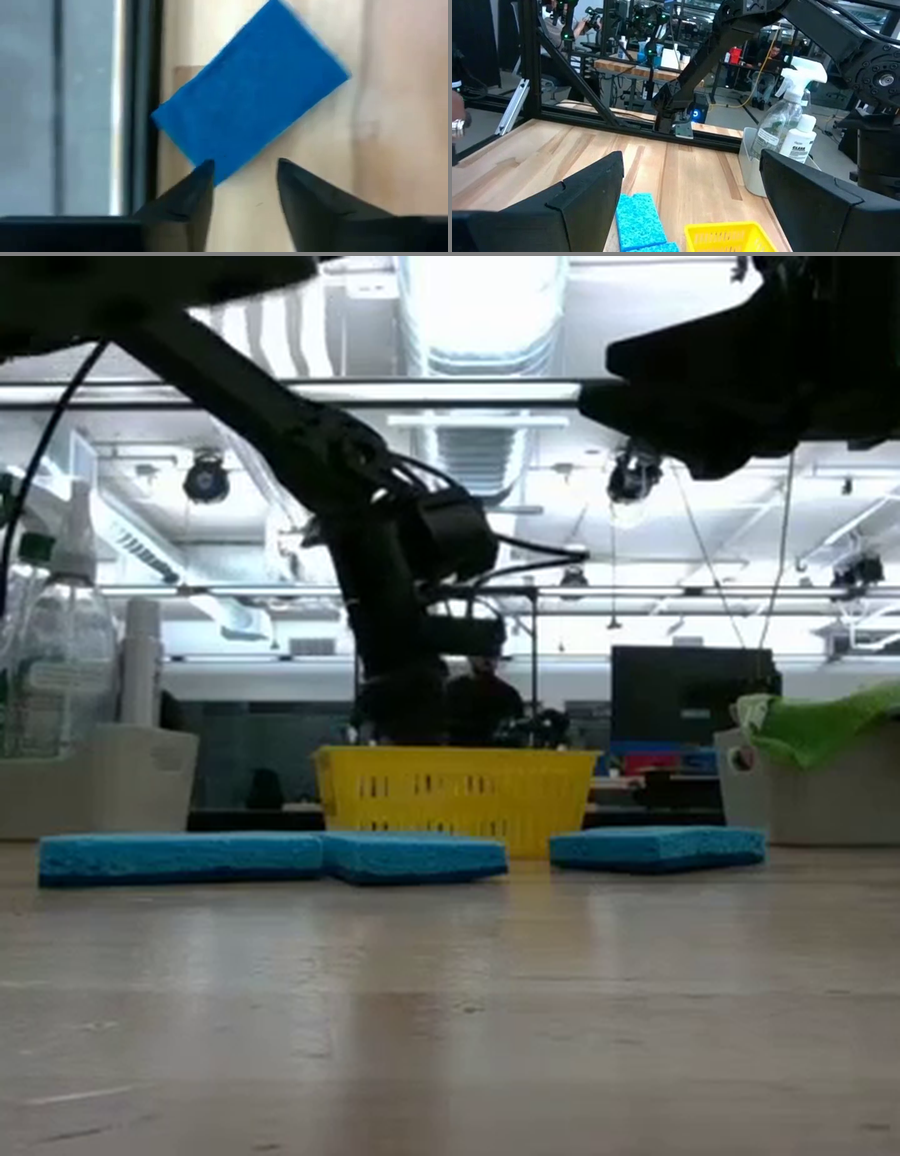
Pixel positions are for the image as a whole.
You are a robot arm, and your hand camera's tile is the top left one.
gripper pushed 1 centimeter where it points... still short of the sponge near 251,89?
yes
